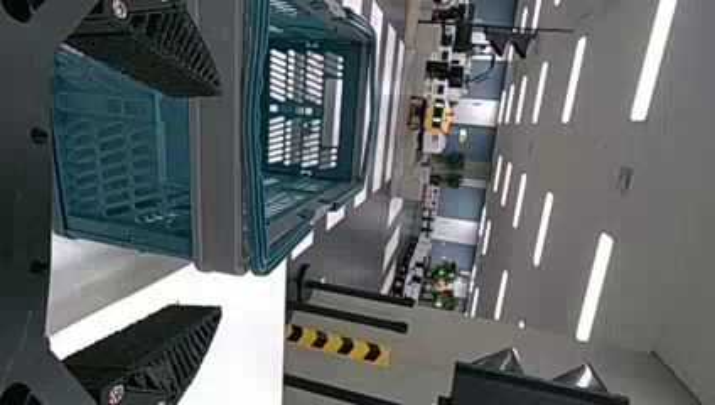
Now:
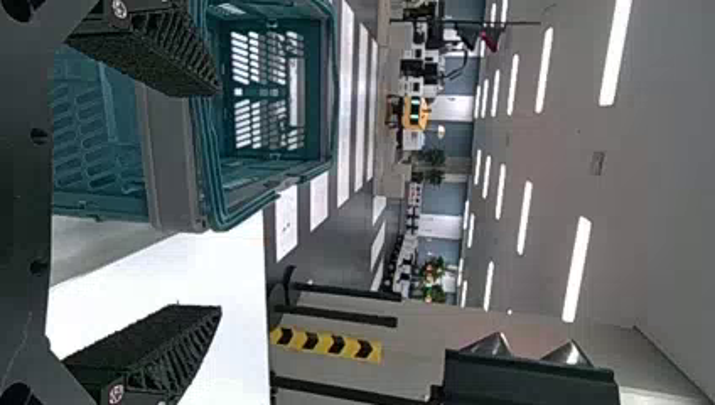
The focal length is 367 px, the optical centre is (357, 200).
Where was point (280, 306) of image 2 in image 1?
[291, 302]
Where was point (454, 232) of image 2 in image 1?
[469, 237]
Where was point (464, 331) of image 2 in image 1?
[473, 341]
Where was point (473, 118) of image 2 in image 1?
[496, 124]
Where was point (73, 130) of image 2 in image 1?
[124, 166]
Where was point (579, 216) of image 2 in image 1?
[601, 232]
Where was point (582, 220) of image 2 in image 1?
[604, 236]
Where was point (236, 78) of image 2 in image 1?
[273, 95]
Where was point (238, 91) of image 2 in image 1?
[273, 108]
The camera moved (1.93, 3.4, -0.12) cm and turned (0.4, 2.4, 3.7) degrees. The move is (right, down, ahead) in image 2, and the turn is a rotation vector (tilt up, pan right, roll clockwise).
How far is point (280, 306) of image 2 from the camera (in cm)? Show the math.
Same point in image 1: (291, 302)
Lens distortion: small
With the camera's turn undone = (291, 302) rotated by (-0.4, -2.4, -3.7) degrees = (282, 310)
Parallax in y = 310 - 306 = 4 px, too small to triangulate
Depth ~ 254.1 cm
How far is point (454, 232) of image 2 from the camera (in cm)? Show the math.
Same point in image 1: (469, 237)
Lens distortion: small
With the camera's turn undone = (469, 237) rotated by (-0.4, -2.4, -3.7) degrees = (455, 232)
Parallax in x = 455 - 454 = 1 px, too small to triangulate
Depth ~ 1159.7 cm
